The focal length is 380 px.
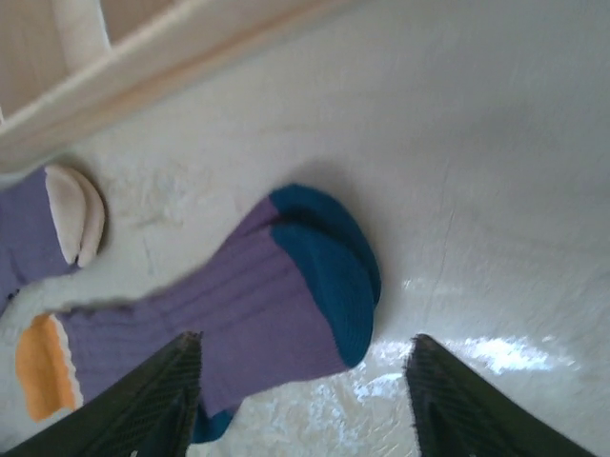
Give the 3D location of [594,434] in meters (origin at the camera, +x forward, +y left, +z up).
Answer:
(0.138, -0.107, -0.077)

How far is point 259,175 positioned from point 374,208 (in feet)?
0.207

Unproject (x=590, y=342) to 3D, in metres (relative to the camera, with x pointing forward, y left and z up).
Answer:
(0.134, -0.103, -0.042)

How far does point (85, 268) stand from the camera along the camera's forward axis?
0.289m

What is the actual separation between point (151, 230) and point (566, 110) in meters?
0.225

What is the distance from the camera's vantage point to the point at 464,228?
0.149 metres

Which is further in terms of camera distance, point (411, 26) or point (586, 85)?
point (411, 26)

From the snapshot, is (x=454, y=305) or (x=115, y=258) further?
(x=115, y=258)

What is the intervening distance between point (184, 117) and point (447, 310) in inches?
6.72

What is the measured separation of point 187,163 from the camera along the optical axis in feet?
0.714

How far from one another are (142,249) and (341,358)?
0.156m

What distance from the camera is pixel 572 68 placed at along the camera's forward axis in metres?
0.124

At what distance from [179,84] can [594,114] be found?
0.619ft

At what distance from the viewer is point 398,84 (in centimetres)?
15.3

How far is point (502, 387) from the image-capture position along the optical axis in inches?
5.94

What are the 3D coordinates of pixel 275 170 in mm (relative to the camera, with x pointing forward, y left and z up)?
(189, 14, 28)

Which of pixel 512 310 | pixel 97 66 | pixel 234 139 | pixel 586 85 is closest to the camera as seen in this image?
pixel 586 85

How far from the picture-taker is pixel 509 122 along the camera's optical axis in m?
0.136

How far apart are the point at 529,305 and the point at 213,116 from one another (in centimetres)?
17.3

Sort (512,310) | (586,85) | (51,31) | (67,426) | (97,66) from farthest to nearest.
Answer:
(51,31) > (97,66) > (512,310) > (586,85) > (67,426)

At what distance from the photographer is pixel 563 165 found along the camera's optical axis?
0.425ft

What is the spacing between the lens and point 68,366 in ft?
0.997

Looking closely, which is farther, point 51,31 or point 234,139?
point 51,31
